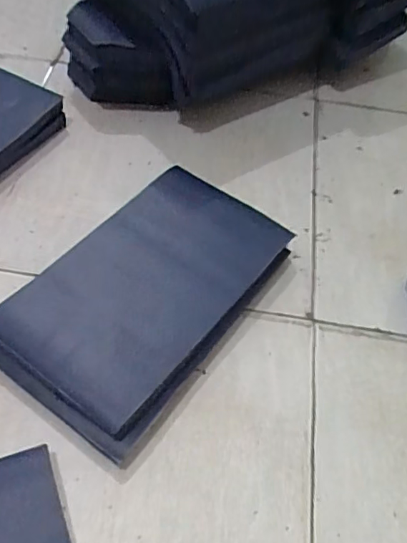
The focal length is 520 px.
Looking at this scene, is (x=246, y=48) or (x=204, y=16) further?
(x=246, y=48)

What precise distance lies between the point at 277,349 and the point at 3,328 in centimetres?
27.1

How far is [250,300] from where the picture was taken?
0.54 meters

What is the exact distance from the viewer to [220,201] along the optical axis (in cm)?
60.3

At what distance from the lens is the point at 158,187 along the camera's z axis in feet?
1.99

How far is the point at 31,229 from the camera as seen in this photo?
0.60 m

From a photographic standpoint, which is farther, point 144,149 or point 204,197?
point 144,149

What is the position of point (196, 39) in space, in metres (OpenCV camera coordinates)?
(-0.009, -0.272, 0.629)

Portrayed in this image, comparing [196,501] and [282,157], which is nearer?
[196,501]

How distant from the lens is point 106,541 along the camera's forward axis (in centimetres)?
41.3

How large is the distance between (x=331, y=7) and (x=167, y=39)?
0.24m

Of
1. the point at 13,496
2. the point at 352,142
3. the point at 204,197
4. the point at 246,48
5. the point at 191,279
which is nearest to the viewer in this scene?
the point at 13,496

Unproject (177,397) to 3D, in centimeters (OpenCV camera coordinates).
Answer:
(-2.5, 11.8, 47.9)

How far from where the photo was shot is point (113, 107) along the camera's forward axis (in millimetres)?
759

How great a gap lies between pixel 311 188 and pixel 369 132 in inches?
6.51

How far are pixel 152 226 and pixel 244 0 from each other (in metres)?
0.30

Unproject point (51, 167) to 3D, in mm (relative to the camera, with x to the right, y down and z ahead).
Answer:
(-195, -131, 666)

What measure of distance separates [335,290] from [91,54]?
44.2 centimetres

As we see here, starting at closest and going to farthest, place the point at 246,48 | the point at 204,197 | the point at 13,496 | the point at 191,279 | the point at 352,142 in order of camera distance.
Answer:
1. the point at 13,496
2. the point at 191,279
3. the point at 204,197
4. the point at 246,48
5. the point at 352,142

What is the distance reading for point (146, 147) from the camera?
0.69m

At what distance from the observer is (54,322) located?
0.49 m

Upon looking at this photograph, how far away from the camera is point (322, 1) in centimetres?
70.2

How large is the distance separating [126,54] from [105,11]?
0.178 feet
